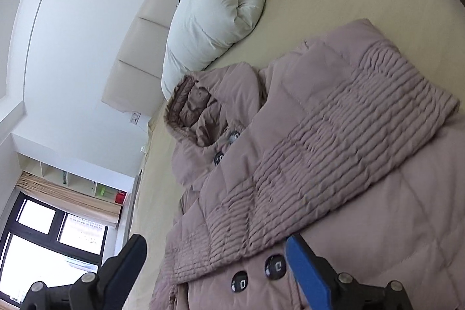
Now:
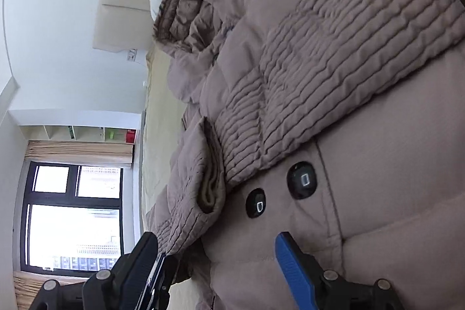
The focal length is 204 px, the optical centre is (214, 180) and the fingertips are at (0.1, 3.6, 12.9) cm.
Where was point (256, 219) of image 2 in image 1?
[240, 293]
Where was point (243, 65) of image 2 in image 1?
[241, 174]
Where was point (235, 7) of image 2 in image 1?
[241, 114]
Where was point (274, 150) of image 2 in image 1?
[256, 244]
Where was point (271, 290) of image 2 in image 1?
out of view
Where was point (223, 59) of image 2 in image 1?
[225, 164]
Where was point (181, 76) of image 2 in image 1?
[186, 164]
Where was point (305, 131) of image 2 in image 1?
[279, 233]
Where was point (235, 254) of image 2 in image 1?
out of view
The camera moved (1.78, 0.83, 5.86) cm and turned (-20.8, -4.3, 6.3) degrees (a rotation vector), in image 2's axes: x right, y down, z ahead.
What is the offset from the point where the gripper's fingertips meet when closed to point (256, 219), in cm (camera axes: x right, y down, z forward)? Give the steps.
Same point in image 1: (240, 293)
Lens distortion: too large to triangulate
Depth ≈ 17.0 cm
Right of the camera = (x − centre x) × depth ÷ focal length = (256 − 214) × 17.0 ÷ 204 = 3.5 cm
Down from the camera = (y − centre y) × depth ÷ focal length = (219 − 180) × 17.0 ÷ 204 = 3.2 cm
From the fingertips = (right, down, depth) − fingertips = (3.5, 3.2, 17.0) − (0.1, 3.6, 12.9) = (3.4, -0.4, 4.1) cm
Between the fingers? no
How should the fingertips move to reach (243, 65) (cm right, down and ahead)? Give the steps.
Same point in image 1: (241, 174)
Lens distortion: too large to triangulate
Depth ≈ 17.1 cm
Right of the camera ≈ 2.8 cm
Down from the camera ≈ -11.0 cm
From the fingertips = (right, down, depth) − fingertips = (2.8, -11.0, 17.1) − (0.1, 3.6, 12.9) = (2.7, -14.6, 4.2) cm
Between the fingers? no
